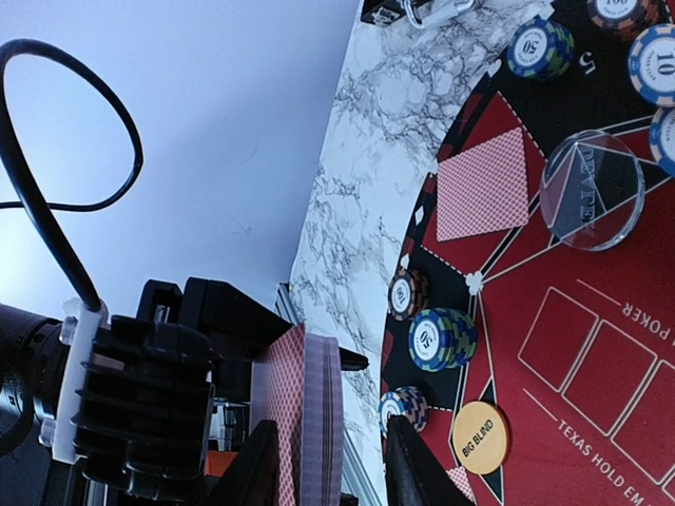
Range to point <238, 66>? approx. 20.3 inches
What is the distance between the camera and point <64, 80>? approx. 17.4 inches
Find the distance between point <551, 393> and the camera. approx. 6.2 inches
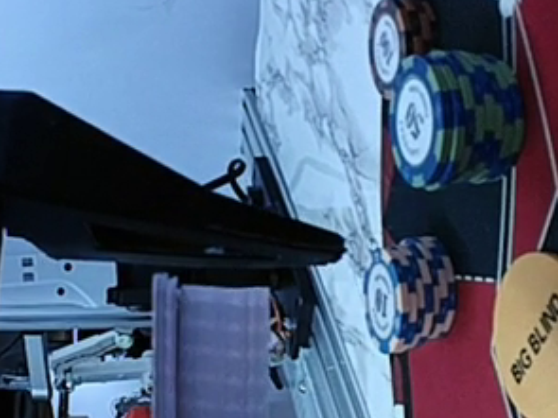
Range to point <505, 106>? approx. 7.0 inches
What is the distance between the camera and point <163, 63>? approx. 26.1 inches
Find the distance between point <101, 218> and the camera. approx. 4.8 inches
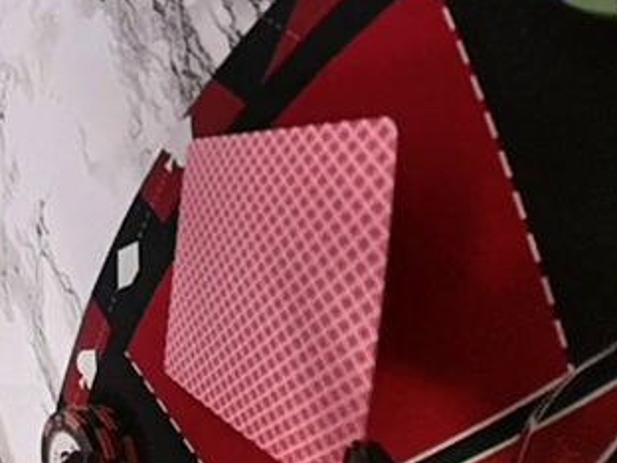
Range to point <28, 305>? approx. 10.0 inches
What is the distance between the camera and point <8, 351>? approx. 10.4 inches
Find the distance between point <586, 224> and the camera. approx. 4.2 inches
